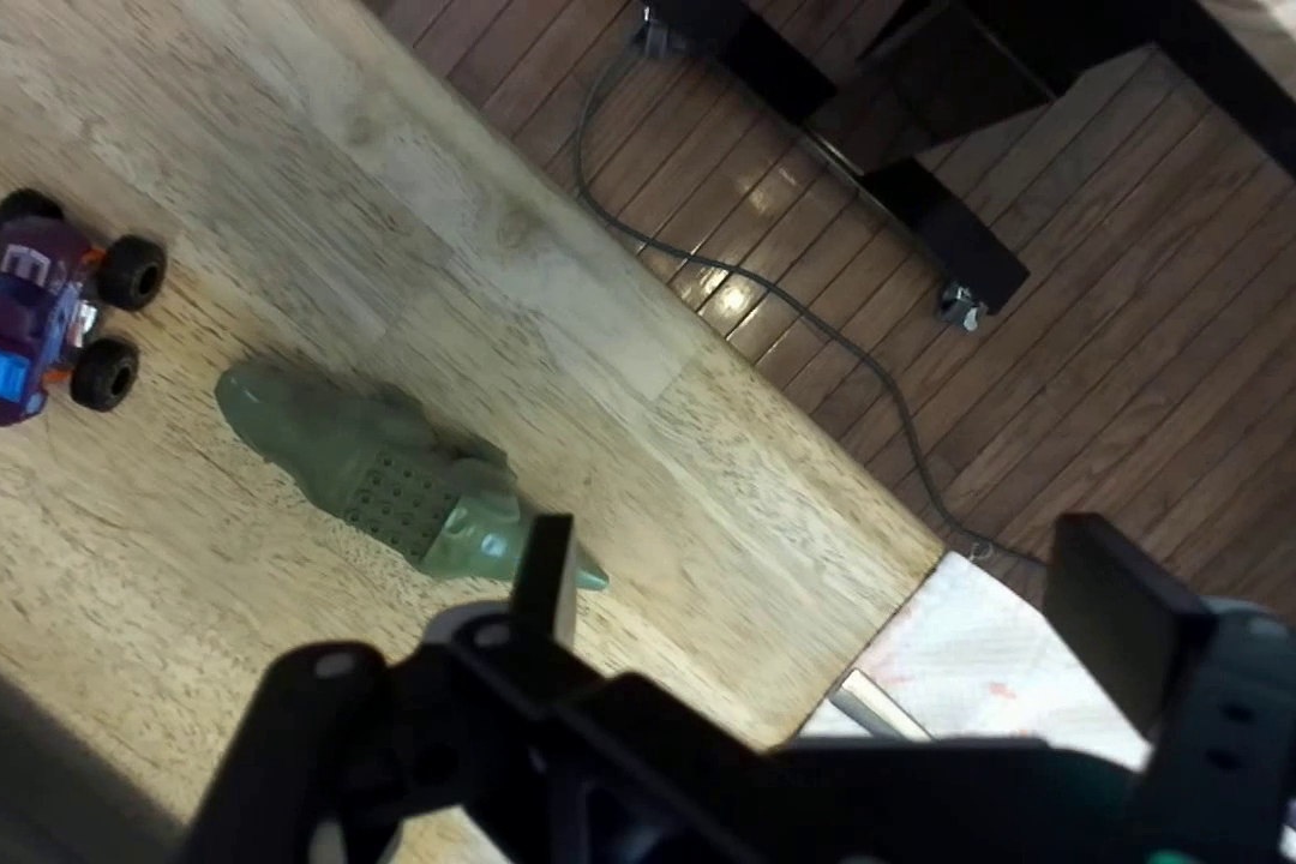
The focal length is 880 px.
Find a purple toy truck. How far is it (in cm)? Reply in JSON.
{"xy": [53, 280], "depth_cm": 30.4}
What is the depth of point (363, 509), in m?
0.312
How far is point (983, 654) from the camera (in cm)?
38.9
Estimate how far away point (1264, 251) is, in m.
1.266
